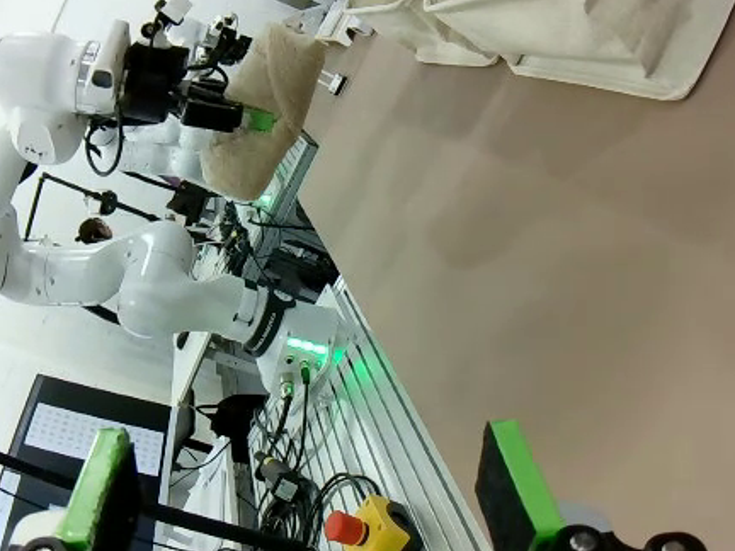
Looking from the camera, how much further away is the point at <38, 420> than the point at <94, 509>?
Answer:
1.11 m behind.
how far apart the point at <679, 24> and the point at <245, 420>
Answer:
About 1.40 m.
Which one is more distant from the lens: the point at <649, 21> or the point at <245, 420>?
Answer:
The point at <245, 420> is farther.
Kindly provide the distance between the point at <94, 509> and the point at <38, 420>.
Answer:
roughly 1.33 m
Depth estimate for the point at <679, 24>, please.
Answer:
Somewhere near 0.38 m.
depth of the point at <450, 398>
Answer:
The point at <450, 398> sits about 0.50 m away.
Depth of the point at <378, 403> from the viewer?
Answer:
About 0.90 m from the camera.
